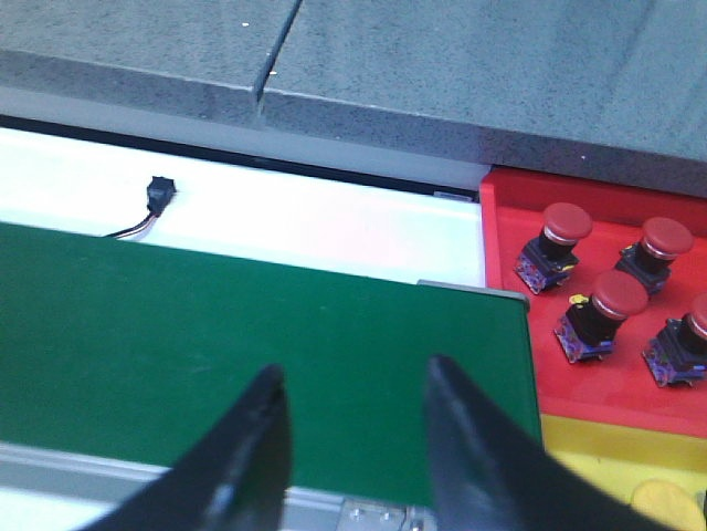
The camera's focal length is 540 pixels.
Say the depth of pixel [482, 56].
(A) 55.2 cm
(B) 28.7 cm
A
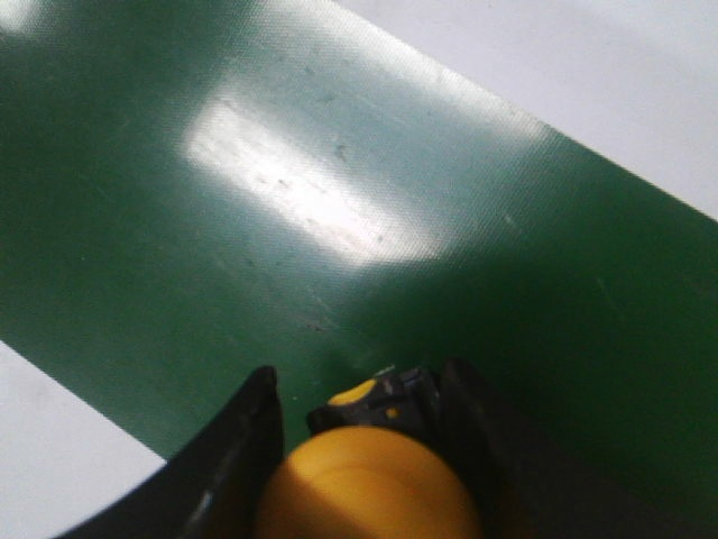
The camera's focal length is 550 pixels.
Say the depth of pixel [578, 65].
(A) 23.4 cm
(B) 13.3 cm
A
